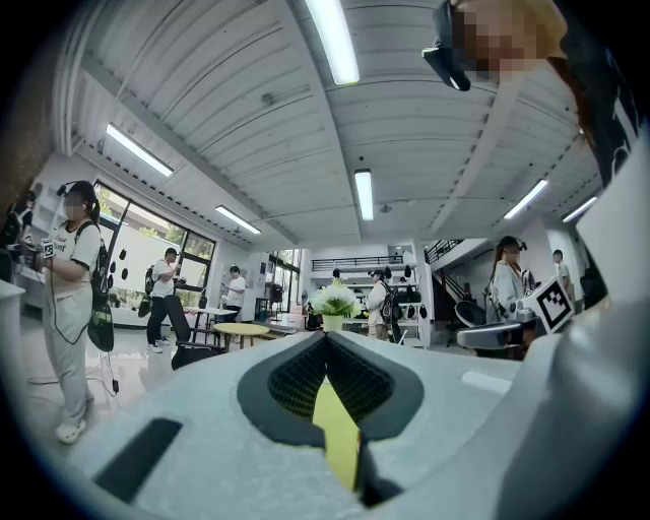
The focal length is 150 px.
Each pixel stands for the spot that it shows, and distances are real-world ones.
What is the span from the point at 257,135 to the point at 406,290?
383.8cm

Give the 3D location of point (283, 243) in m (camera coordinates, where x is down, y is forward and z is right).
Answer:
(-0.414, 4.615, -1.265)

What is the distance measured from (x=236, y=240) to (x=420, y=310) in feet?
17.454

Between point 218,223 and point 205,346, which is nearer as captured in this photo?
point 205,346

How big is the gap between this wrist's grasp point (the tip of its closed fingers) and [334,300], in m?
0.363

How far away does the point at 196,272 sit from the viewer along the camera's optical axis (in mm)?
3579

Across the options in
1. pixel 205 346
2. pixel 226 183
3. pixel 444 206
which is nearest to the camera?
pixel 205 346

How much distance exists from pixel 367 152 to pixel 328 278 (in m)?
3.614

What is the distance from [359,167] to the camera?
2.036 m

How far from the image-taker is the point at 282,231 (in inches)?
155.45

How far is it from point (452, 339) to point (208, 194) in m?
6.311

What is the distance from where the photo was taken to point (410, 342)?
2.932m

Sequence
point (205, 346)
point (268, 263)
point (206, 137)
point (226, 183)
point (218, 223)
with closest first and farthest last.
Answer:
1. point (205, 346)
2. point (206, 137)
3. point (226, 183)
4. point (218, 223)
5. point (268, 263)

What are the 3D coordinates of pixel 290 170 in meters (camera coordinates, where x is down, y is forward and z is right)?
(-1.317, 2.117, -0.515)

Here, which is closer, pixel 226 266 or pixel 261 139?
pixel 261 139

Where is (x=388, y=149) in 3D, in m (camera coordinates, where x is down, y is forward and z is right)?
(-1.415, 1.696, 0.840)

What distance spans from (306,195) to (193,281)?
12.795 ft

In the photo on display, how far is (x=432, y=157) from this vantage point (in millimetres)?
1670

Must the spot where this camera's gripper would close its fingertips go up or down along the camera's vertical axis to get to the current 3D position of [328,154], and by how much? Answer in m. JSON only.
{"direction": "up", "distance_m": 1.433}

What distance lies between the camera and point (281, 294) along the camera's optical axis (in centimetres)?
463.6

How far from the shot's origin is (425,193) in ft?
7.839

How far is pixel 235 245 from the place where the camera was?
4316 millimetres

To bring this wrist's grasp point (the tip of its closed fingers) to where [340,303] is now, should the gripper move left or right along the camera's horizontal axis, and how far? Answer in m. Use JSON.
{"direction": "right", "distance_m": 0.042}

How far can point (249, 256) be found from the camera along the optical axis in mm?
4723

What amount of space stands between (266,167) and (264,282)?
152.01 inches

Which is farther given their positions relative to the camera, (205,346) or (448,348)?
(448,348)

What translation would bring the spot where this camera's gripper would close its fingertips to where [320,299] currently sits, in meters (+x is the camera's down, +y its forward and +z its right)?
(0.081, 0.361, -0.022)
